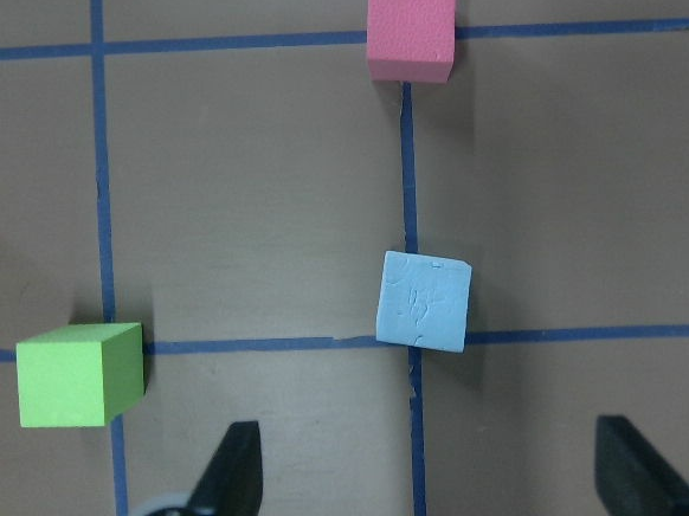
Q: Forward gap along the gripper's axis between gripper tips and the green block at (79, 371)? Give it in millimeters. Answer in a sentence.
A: Ignoring sideways offset, the green block at (79, 371) is ahead of the fingertips along the gripper's axis by 207 millimeters.
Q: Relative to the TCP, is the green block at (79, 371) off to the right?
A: Nope
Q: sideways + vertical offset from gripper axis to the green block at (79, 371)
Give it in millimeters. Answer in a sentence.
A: The alignment correction needed for the green block at (79, 371) in the tool frame is 221 millimeters to the left and 60 millimeters down.
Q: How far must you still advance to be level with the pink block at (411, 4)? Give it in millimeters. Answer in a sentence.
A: Depth-wise, along the approach, the pink block at (411, 4) lies in front of the fingers by 226 millimeters.
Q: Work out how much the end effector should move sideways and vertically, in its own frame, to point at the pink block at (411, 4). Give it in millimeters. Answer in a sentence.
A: The sideways and vertical offset from the gripper's axis to the pink block at (411, 4) is 5 millimeters to the right and 186 millimeters up.
